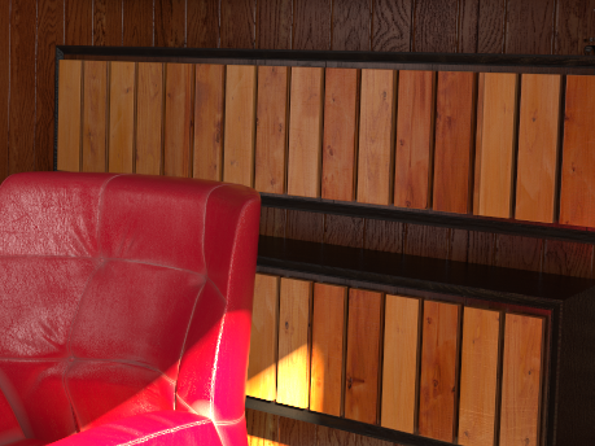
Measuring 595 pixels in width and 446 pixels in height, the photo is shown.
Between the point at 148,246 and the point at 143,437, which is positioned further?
the point at 148,246

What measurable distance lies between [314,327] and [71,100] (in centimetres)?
94

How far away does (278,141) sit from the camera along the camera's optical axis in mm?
2798

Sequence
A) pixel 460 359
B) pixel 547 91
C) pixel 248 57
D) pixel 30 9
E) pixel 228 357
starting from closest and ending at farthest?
pixel 228 357, pixel 547 91, pixel 460 359, pixel 248 57, pixel 30 9

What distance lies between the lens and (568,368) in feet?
8.46

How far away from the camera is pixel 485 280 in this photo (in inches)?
106

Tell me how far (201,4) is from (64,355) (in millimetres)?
1446

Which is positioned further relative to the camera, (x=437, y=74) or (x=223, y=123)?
(x=223, y=123)

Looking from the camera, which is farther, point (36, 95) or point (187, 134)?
point (36, 95)

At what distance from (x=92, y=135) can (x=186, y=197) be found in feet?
3.72

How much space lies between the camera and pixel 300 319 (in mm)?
2818

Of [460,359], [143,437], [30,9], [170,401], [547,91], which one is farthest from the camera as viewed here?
[30,9]

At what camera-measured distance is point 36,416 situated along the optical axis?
2.14 metres

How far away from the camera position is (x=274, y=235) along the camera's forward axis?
126 inches

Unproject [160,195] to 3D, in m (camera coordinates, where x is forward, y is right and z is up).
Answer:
(2.07, -0.25, 0.05)

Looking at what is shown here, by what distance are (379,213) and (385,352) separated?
0.32 meters

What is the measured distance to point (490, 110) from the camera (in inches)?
99.1

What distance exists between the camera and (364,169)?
2.69 metres

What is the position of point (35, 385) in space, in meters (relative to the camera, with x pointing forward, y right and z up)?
(2.10, -0.48, -0.30)

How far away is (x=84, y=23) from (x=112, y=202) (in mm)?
1512

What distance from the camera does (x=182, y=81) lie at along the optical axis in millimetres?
2926

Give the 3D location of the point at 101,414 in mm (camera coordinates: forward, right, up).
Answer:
(2145, -365, -356)

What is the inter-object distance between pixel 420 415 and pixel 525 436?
0.79ft
